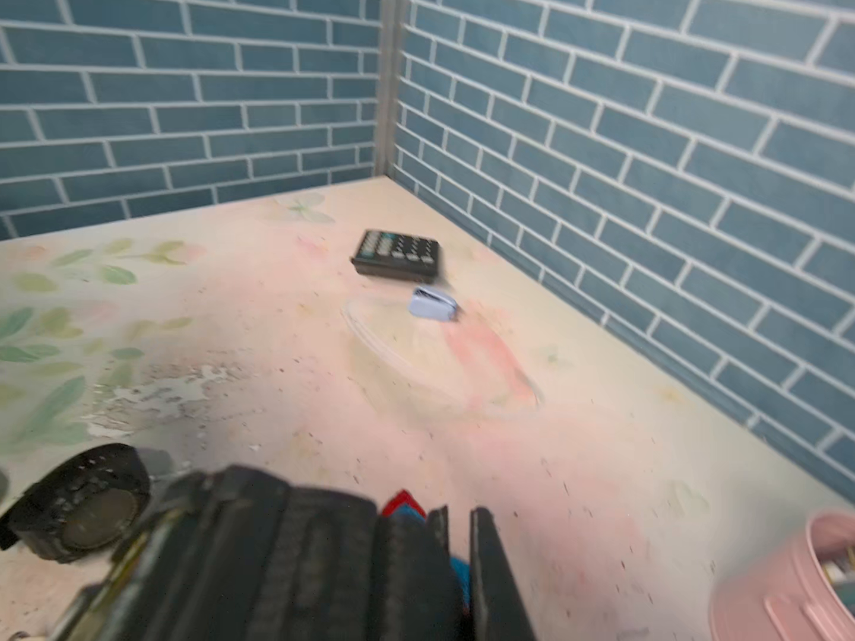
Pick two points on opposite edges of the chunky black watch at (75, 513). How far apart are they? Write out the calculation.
True span ≈ 6.1 cm
Edges: (49, 474), (98, 548)
Span in the image = √((98 − 49)² + (548 − 474)²) = 89 px
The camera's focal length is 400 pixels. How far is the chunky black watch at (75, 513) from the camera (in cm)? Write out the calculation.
Depth = focal length × true span / span in the image = 400 × 6.1 / 89 = 27.4 cm
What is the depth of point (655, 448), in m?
0.46
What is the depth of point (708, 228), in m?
0.50
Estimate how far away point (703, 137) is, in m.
0.47
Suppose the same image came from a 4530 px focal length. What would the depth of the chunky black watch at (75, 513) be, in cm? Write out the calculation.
Depth = focal length × true span / span in the image = 4530 × 6.1 / 89 = 310.5 cm
